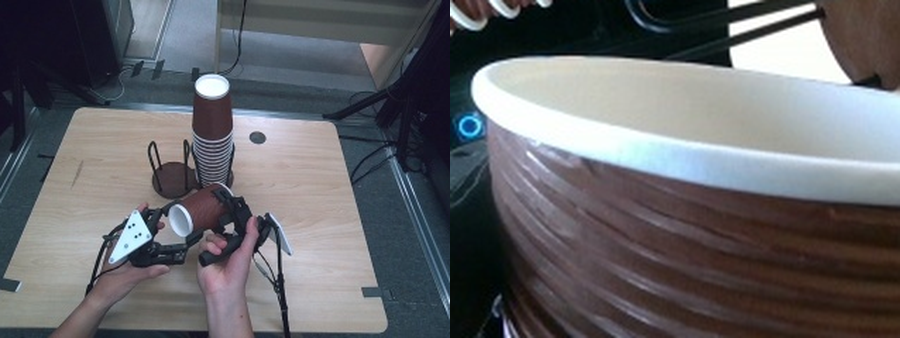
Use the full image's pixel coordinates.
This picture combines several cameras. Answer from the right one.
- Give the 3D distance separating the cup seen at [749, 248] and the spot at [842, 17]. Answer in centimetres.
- 25.9 cm.
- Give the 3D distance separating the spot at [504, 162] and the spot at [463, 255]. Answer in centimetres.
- 1.8 cm.
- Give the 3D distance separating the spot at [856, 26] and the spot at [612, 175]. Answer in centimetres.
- 24.8 cm.
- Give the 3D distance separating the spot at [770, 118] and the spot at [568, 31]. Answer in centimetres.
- 139.8 cm.
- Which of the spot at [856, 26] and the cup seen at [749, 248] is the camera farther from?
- The spot at [856, 26].
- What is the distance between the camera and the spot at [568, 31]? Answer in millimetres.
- 1426 mm.
